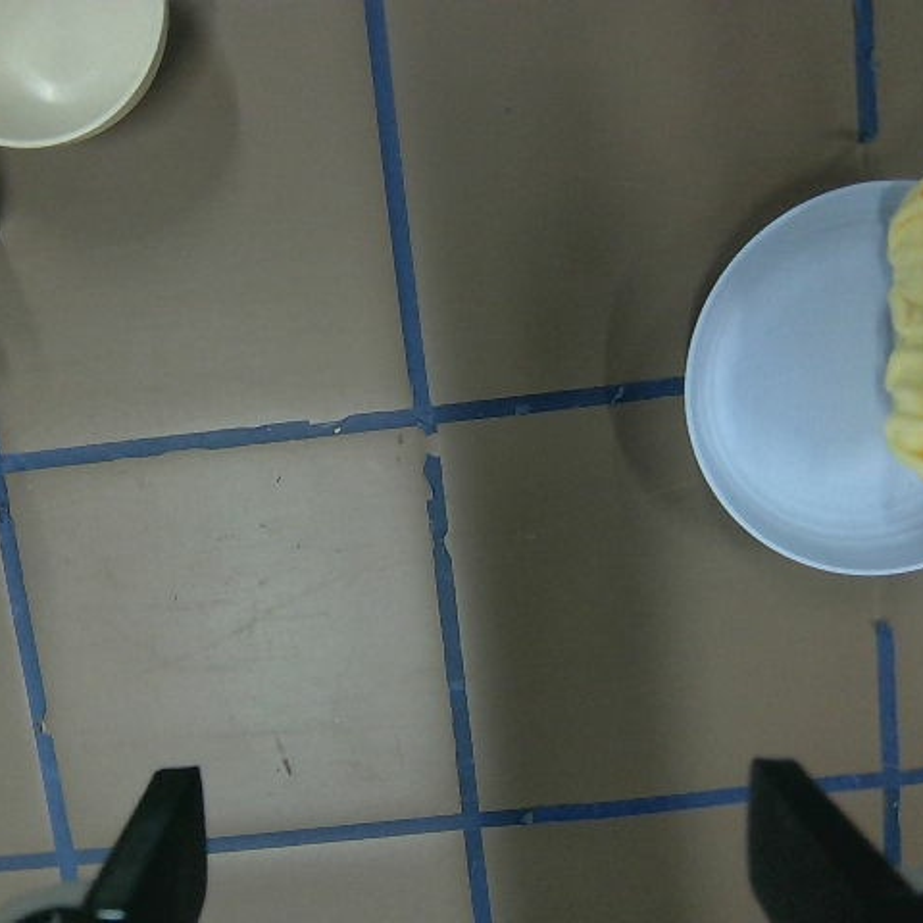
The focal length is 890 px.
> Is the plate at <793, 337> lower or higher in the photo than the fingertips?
higher
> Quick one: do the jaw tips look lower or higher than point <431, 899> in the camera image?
higher
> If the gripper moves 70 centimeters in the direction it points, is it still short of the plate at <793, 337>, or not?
no
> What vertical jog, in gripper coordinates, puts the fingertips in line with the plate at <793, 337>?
8.9 centimeters up
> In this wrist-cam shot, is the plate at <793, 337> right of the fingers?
yes
